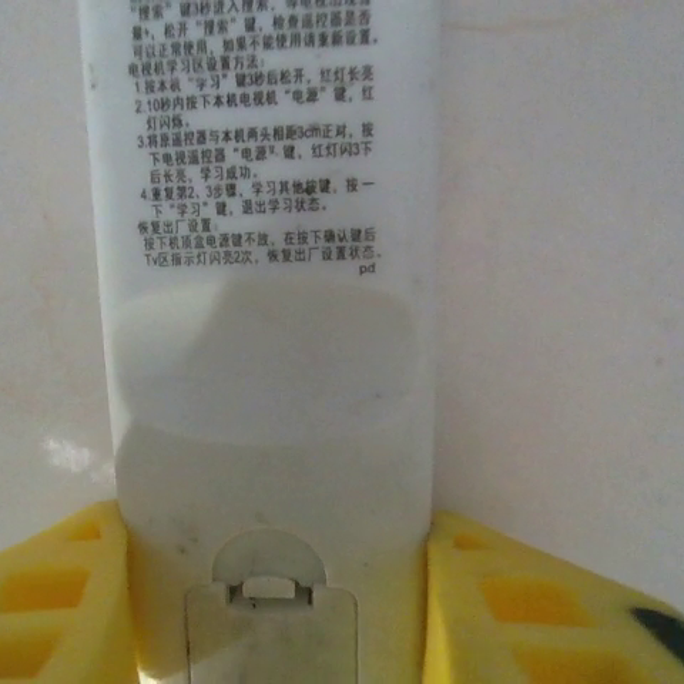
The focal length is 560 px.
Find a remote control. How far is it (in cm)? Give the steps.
Position in the image: (272, 356)
Edges: (104, 342), (435, 342)
Apparent span = 435 - 104 = 331 px
True span ≈ 4.5 cm
Distance = focal length · true span / apparent span = 560 · 4.5 / 331 = 7.6 cm
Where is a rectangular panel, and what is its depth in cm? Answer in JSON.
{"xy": [272, 634], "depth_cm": 8.0}
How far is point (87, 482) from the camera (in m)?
0.099
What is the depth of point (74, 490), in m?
0.099
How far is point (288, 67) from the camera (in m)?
0.070
